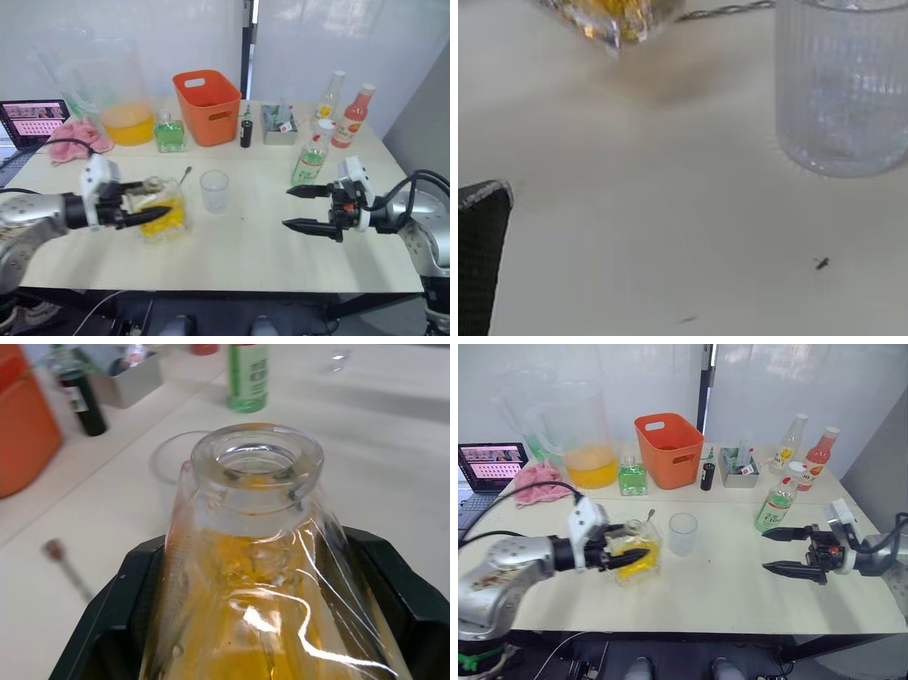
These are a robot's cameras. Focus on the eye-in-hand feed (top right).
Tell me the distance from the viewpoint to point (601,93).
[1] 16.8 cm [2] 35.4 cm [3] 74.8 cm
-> 2
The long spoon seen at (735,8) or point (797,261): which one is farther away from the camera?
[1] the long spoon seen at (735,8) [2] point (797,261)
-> 1
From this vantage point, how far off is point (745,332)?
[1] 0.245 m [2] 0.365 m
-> 1
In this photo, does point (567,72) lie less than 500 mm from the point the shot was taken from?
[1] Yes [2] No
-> 1
